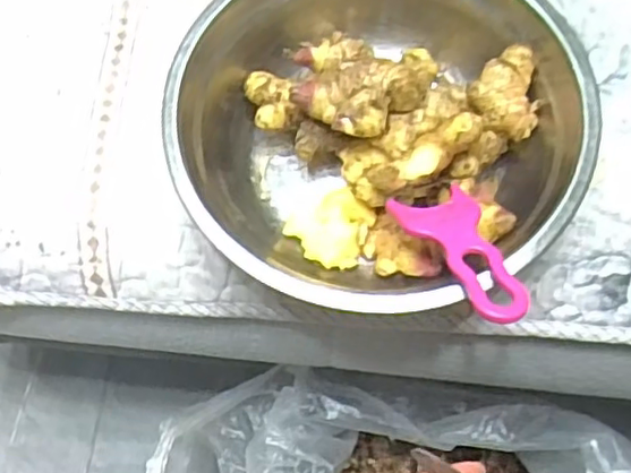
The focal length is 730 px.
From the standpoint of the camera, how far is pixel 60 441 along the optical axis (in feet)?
2.58

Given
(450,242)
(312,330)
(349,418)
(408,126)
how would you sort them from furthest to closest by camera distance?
(349,418), (312,330), (408,126), (450,242)

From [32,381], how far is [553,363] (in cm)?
59.0

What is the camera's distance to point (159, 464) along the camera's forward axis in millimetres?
547

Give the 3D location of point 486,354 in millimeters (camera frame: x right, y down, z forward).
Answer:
(108, 75, 463)

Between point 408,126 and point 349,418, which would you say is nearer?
point 408,126

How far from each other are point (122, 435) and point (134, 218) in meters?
0.44

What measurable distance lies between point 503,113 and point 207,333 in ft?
0.76

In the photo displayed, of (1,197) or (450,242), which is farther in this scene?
(1,197)

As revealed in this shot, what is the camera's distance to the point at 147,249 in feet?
1.41

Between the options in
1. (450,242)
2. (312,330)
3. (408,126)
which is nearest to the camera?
(450,242)

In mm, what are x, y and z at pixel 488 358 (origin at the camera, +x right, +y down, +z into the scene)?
(110, 77, 465)

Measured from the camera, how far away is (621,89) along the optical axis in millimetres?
453

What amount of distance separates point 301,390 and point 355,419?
48 millimetres

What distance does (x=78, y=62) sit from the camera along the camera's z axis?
0.47m

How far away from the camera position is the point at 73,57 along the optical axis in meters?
0.47

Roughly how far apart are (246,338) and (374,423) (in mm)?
151

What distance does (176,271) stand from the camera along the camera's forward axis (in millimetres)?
432

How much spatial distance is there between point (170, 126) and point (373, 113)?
0.11m

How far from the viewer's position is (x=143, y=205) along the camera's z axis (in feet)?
1.42

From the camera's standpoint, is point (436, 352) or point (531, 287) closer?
point (531, 287)

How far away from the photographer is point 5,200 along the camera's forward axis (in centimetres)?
43.3

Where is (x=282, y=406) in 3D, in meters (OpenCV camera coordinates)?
(-0.027, 0.137, 0.587)
